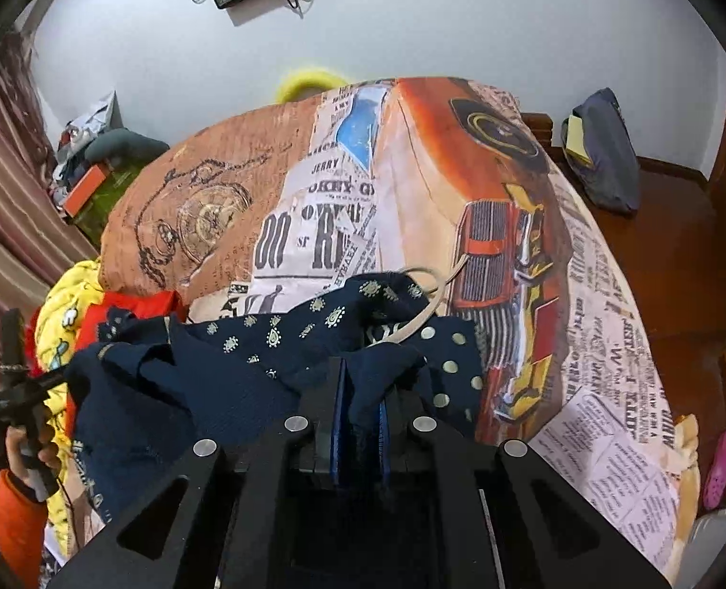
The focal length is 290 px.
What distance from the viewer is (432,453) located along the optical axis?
6.6 centimetres

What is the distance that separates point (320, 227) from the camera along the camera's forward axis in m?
0.264

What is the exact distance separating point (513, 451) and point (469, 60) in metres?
1.169

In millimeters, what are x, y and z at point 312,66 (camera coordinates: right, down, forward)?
(-187, -858, 846)

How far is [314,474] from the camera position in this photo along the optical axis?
6.2 centimetres

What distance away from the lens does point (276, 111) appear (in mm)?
427

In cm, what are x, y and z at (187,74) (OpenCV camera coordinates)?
(-74.7, -95.1, 82.0)

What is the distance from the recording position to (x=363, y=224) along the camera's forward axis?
26.5 centimetres

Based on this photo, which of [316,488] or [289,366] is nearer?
[316,488]

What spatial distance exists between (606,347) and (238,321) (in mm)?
279

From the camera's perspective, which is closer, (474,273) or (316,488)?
(316,488)

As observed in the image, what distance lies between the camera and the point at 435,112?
1.049 ft

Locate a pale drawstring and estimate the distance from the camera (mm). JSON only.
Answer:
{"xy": [429, 308], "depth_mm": 165}

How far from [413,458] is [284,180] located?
324 mm

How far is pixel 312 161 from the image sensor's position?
301 mm

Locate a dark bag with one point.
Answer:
(601, 152)

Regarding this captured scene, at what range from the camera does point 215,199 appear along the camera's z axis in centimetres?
38.2

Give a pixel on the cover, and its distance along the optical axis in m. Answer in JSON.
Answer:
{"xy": [415, 170], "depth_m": 0.285}

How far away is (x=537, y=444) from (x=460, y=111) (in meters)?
0.388

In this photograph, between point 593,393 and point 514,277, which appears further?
point 514,277
